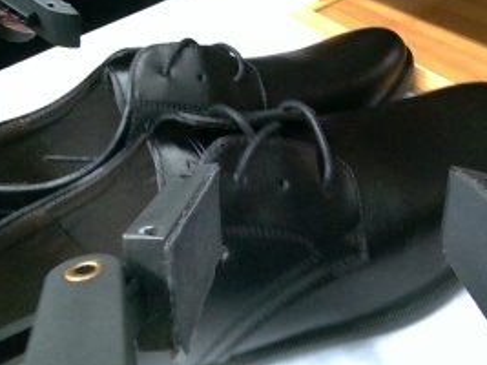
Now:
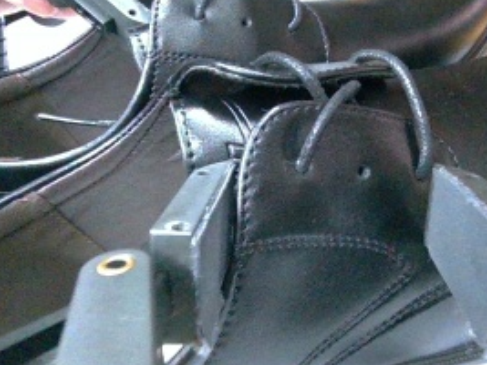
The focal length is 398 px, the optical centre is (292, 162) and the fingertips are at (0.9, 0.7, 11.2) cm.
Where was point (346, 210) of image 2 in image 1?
[271, 210]
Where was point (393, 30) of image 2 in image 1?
[320, 80]
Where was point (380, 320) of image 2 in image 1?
[295, 291]
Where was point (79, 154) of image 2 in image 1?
[75, 178]
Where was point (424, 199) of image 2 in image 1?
[328, 203]
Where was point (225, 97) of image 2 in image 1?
[188, 137]
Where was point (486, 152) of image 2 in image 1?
[376, 170]
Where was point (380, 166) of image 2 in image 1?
[295, 180]
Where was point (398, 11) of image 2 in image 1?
[325, 67]
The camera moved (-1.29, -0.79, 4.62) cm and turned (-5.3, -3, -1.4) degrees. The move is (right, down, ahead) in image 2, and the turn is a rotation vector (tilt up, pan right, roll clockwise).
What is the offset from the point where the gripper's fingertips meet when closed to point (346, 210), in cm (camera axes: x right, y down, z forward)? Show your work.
Match in image 1: (271, 210)
Lens distortion: small
Corrected for the turn = (271, 210) rotated by (5.3, 3, 1.4) degrees = (291, 173)
Parallax in x = 291 - 346 = -55 px
Pixels from centre = 291 - 292 = -1 px
Depth = (focal length × move right - pixels from centre × move ahead) / parallax = (398 × (-1.29) - (-1) × 4.62) / (-55) = (-513.42 - (-4.62)) / (-55) = -508.8 / (-55) = 9.3 cm
Right of the camera = (x - centre x) × depth / focal length = (346 - 292) × 9.3 / 398 = 1.3 cm
Down from the camera = (y - centre y) × depth / focal length = (210 - 162) × 9.3 / 398 = 1.1 cm
From the fingertips = (right, down, depth) - fingertips = (1.3, 1.1, 9.3) - (0.9, 0.7, 11.2) = (0.4, 0.4, -1.9) cm
Between the fingers? yes
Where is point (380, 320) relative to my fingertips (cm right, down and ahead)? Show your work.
Match in image 1: (295, 291)
Lens distortion: small
Corrected for the turn = (295, 291) rotated by (5.3, 3, 1.4) degrees = (313, 252)
Parallax in y = 252 - 320 = -68 px
Pixels from centre = 252 - 162 = 90 px
Depth = (focal length × move down - pixels from centre × move ahead) / parallax = (398 × (-0.79) - 90 × 4.62) / (-68) = (-314.42 - 415.8) / (-68) = -730.22 / (-68) = 10.7 cm
Right of the camera = (x - centre x) × depth / focal length = (380 - 292) × 10.7 / 398 = 2.4 cm
Down from the camera = (y - centre y) × depth / focal length = (320 - 162) × 10.7 / 398 = 4.2 cm
From the fingertips = (right, down, depth) - fingertips = (2.4, 4.2, 10.7) - (0.9, 0.7, 11.2) = (1.5, 3.5, -0.5) cm
Between the fingers? no
